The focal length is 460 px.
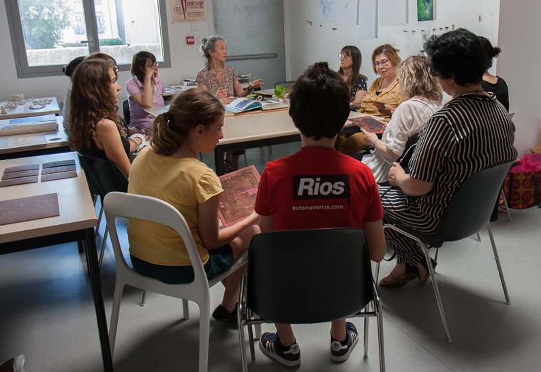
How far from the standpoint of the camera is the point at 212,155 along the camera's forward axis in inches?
201

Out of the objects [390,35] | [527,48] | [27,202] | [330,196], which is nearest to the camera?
[330,196]

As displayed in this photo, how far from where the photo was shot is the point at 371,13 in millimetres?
4590

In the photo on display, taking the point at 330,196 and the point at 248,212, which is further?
the point at 248,212

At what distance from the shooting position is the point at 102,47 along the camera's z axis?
17.4 ft

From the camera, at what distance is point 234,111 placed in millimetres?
3516

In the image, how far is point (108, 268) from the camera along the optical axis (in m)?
2.66

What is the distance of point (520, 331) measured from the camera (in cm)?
200

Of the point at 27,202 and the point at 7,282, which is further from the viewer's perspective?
the point at 7,282

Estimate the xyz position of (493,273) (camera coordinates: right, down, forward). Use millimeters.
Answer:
(1191, 467, 2466)

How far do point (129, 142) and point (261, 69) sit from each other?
3.92 meters

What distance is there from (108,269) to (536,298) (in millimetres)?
2252

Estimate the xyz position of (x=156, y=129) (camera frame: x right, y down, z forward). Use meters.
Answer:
(-0.41, -0.20, 1.66)

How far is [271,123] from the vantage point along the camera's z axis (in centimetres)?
308

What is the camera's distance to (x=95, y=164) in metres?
2.24

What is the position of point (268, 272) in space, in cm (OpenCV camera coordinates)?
(-1, 25, 136)

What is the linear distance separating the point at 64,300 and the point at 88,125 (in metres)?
0.91

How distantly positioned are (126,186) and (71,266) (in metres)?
0.79

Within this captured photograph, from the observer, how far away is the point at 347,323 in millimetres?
1960

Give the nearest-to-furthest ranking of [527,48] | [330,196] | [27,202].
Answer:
[330,196] → [27,202] → [527,48]

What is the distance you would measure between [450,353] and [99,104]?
76.1 inches

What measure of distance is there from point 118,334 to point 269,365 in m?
0.72

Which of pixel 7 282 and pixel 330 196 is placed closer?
pixel 330 196
